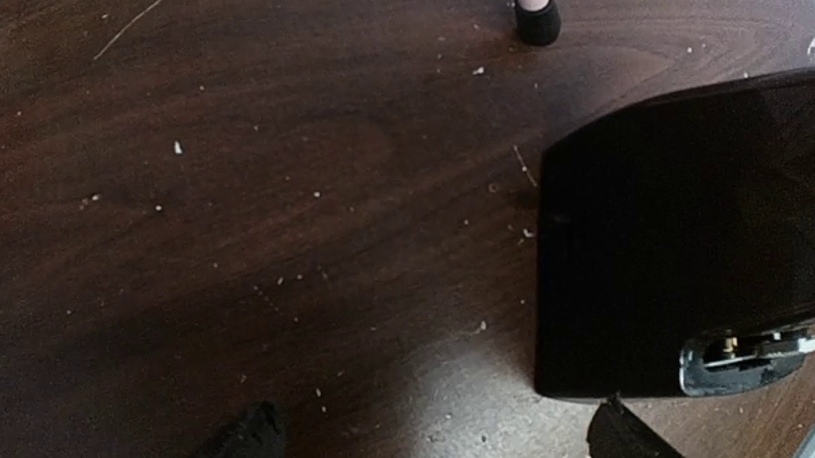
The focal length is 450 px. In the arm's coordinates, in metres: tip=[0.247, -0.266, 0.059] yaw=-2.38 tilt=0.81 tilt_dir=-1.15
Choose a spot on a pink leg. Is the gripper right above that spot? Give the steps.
Pink leg: pixel (537, 20)
Going straight down, the gripper lands at: (388, 401)
Gap right in the picture ≈ 0.054 m
Gap up in the picture ≈ 0.146 m
Picture right, in the arm's axes = (cos(yaw), sin(yaw)) = (cos(-2.38), sin(-2.38)) = (-0.724, -0.690)
Picture up, in the arm's axes = (-sin(yaw), cos(yaw)) = (0.690, -0.724)
Move = gap right · picture right + gap up · picture up = 0.054 · (-0.724, -0.690) + 0.146 · (0.690, -0.724) = (0.062, -0.143) m
Target = tip + move = (0.247, -0.266) + (0.062, -0.143) = (0.309, -0.409) m
Distance to move = √(0.062² + (-0.143)²) = 0.156 m
Lined up (within 0.02 m)? 0.156 ≥ 0.02, so no
